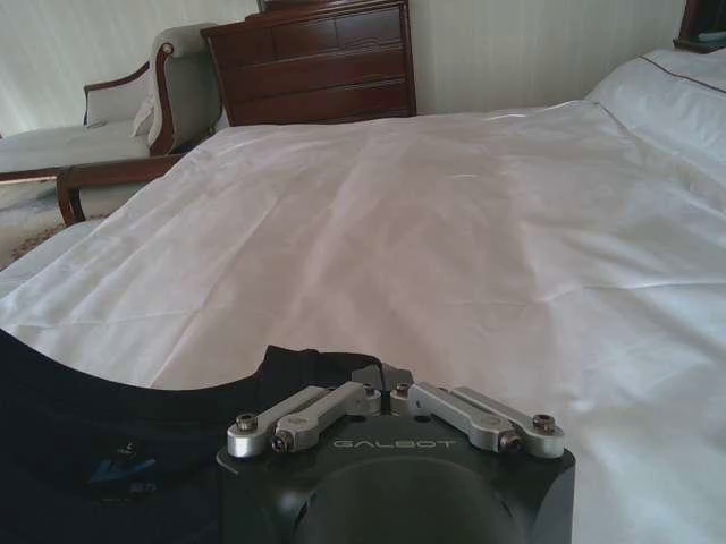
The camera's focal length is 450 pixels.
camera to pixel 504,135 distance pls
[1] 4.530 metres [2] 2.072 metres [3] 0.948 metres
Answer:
3
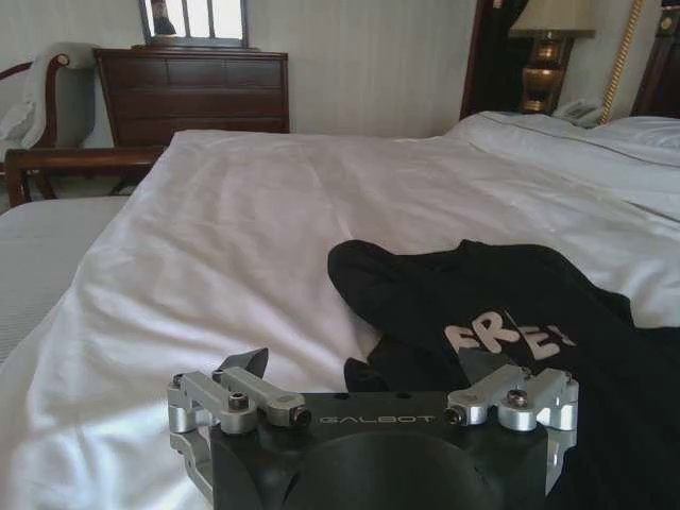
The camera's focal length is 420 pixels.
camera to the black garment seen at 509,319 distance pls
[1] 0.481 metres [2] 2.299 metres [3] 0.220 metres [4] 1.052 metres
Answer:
1
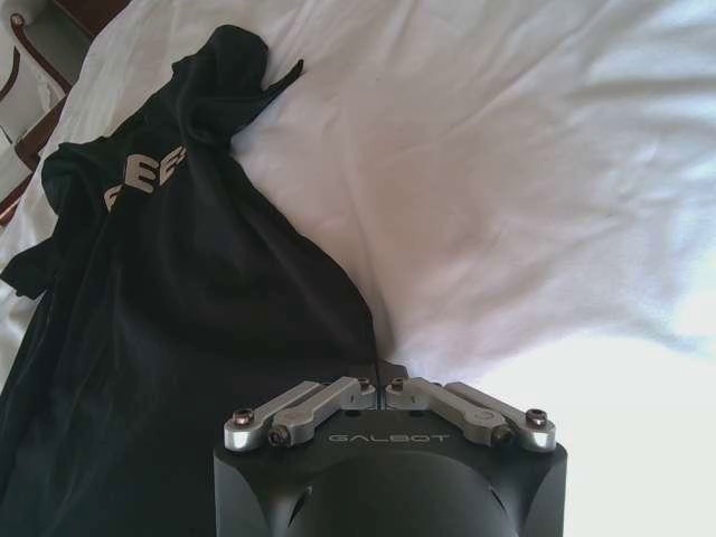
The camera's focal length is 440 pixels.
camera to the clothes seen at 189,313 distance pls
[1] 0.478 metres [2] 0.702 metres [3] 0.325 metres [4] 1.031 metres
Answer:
3
